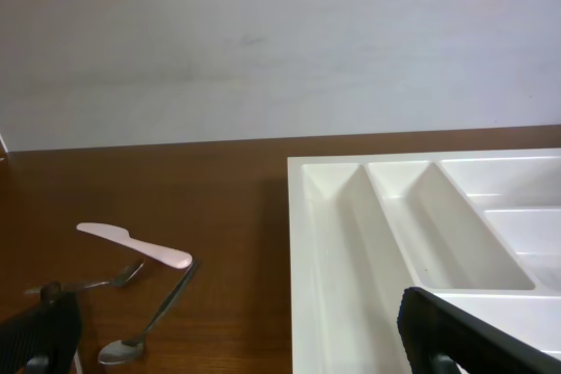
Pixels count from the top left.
> sideways offset the pale pink plastic knife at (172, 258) vs gripper
A rough figure will do.
3 in left
> The metal spoon at (122, 351): lateral and vertical shift needed to align the TCP? A rough figure will do.
4 in left, then 6 in down
> Determine the axial distance between the fingertips and the tray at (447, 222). A rough figure will do.
approx. 9 in
> How much does the wrist need to advance for the fingertips to be even with the metal spoon at (122, 351)? A rough figure will do.
approx. 4 in
> Would the hand remain short of the pale pink plastic knife following a 10 in forward move along its axis?
no
> Where does the tray sit laterally compared with the fingertips? A rough figure will do.
8 in right
